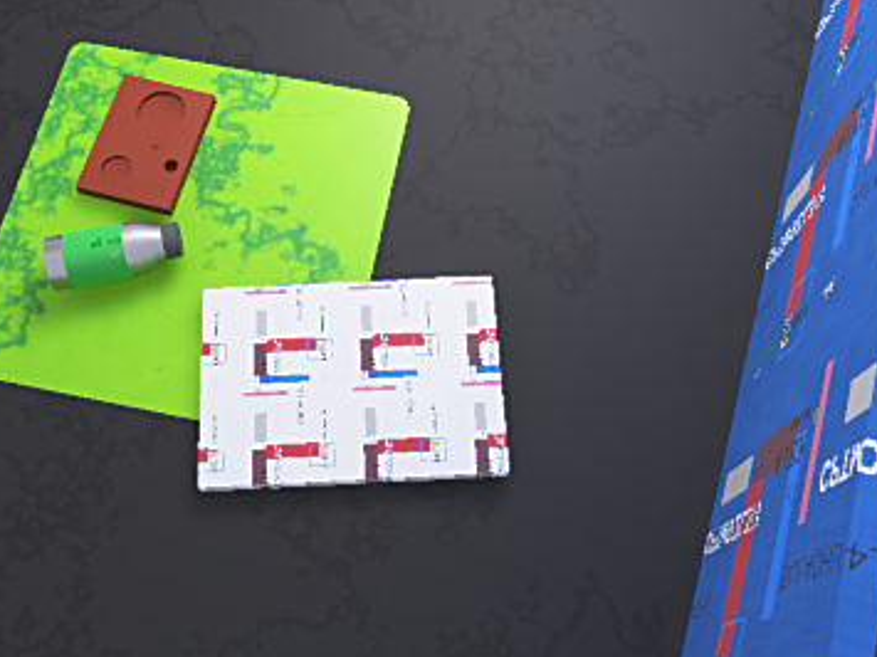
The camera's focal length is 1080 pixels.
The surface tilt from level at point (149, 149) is 0 degrees.
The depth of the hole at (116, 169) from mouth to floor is 0.5 cm.
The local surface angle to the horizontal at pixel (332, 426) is 0 degrees.
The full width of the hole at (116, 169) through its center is 2.7 cm.
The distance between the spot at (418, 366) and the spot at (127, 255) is 25.2 cm.
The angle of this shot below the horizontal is 71 degrees.
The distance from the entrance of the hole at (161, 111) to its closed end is 0.6 cm.
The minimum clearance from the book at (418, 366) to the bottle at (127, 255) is 3.3 cm.
